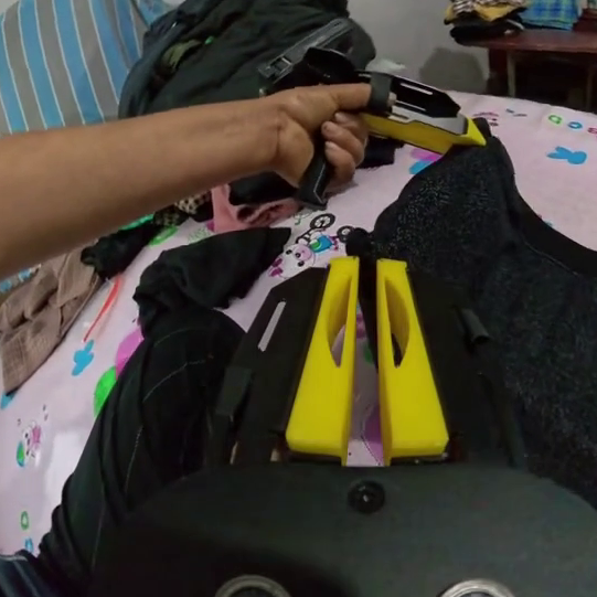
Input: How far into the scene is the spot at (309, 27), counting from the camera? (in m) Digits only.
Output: 0.606
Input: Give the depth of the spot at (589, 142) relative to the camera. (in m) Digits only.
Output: 0.491
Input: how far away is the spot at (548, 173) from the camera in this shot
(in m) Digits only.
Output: 0.493
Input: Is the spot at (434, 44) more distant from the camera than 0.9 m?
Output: Yep
